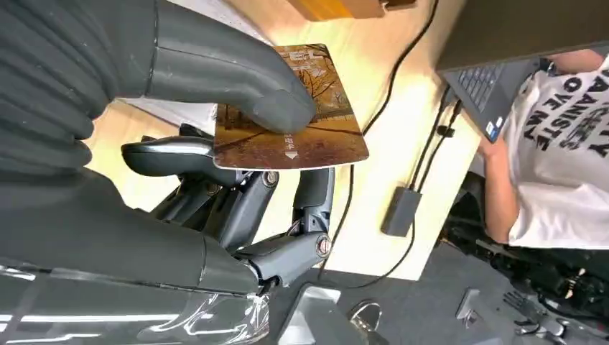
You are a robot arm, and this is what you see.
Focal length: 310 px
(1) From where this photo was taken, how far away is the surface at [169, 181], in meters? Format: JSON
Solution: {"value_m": 0.240}
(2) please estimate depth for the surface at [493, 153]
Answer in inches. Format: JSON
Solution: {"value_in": 25.9}
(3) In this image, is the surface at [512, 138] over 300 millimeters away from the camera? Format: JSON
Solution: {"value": true}
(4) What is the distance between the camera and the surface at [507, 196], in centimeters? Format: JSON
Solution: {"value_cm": 67.4}
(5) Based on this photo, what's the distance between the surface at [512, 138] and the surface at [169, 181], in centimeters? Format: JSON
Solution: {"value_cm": 76.3}
